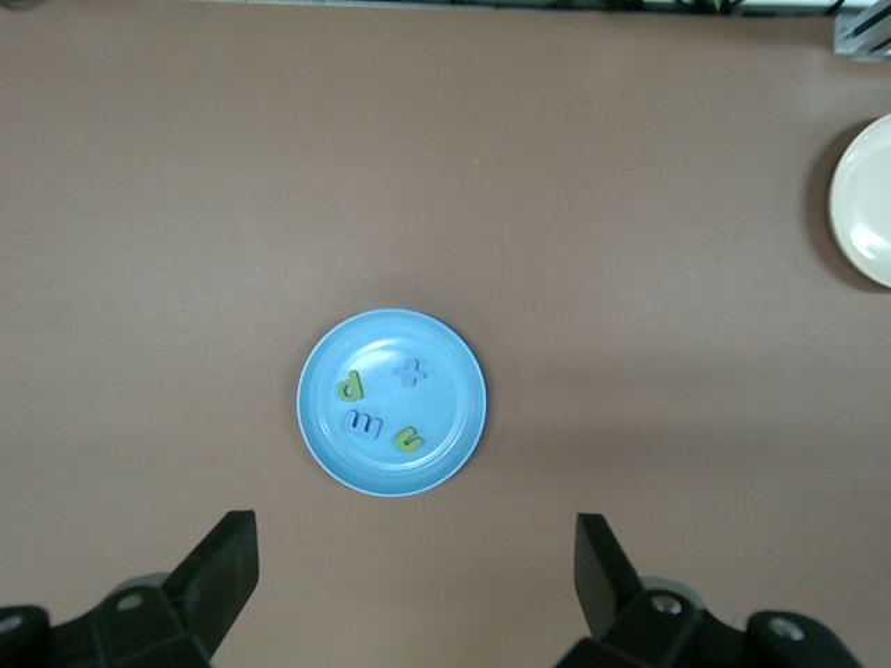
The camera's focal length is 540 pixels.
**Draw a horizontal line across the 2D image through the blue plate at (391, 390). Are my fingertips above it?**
No.

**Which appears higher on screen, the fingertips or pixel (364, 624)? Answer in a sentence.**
In the image, the fingertips appear higher than pixel (364, 624).

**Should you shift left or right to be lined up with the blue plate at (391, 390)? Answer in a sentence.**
For the blue plate, it's left.

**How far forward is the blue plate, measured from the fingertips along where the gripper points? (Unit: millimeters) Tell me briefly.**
424 millimeters.

